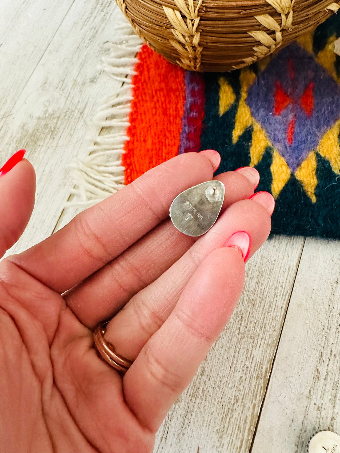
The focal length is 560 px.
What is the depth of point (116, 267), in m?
0.191
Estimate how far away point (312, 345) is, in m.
0.210
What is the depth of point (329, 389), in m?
0.205
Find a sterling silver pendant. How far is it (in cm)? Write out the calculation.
Position in the image: (197, 208)
Edge pixels: (177, 229), (222, 182)
Size in pixels = sqrt((222 - 177)**2 + (229 - 182)**2) = 65 px
Real size ~ 2.2 cm
Distance from the camera = focal length * real size / size in pixels = 560 * 2.2 / 65 = 19.0 cm
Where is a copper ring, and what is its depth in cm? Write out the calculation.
Position in the image: (109, 350)
Edge pixels: (95, 329), (125, 372)
Size in pixels = sqrt((125 - 95)**2 + (372 - 329)**2) = 52 px
Real size ~ 1.7 cm
Distance from the camera = focal length * real size / size in pixels = 560 * 1.7 / 52 = 18.3 cm
